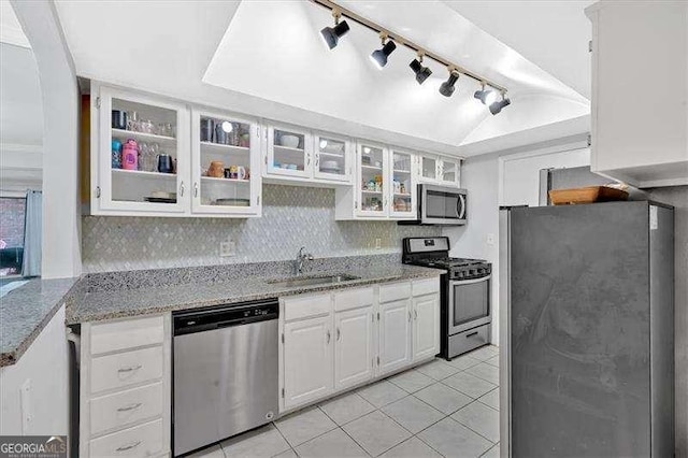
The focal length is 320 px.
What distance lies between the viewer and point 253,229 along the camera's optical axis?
9.09 feet

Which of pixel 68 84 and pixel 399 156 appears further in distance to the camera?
pixel 399 156

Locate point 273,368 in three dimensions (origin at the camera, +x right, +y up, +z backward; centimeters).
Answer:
(-48, -94, -217)

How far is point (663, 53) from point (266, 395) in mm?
2519

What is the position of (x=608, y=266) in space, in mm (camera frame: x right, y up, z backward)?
(925, -129, -1118)

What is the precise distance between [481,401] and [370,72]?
273 centimetres

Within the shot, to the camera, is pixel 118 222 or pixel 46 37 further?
pixel 118 222

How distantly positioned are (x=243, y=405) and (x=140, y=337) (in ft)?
2.58

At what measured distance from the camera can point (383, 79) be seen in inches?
102

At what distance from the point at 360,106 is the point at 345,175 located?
2.04 feet

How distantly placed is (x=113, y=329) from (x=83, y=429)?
19.5 inches

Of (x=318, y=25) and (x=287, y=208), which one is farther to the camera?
(x=287, y=208)

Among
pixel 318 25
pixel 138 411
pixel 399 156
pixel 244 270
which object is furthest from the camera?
pixel 399 156

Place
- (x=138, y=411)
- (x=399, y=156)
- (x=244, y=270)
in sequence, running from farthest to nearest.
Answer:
(x=399, y=156)
(x=244, y=270)
(x=138, y=411)

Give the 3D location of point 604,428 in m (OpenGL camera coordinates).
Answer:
(0.91, -0.70, -1.12)

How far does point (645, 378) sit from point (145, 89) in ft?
9.22

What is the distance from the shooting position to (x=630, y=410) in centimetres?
107

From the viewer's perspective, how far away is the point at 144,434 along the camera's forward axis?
175 cm

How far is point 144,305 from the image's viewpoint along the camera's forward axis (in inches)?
69.6

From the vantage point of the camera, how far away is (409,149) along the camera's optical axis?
3.51 m

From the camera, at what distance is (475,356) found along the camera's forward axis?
11.1ft

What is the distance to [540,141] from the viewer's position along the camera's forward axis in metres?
3.29

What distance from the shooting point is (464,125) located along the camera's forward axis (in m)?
3.30
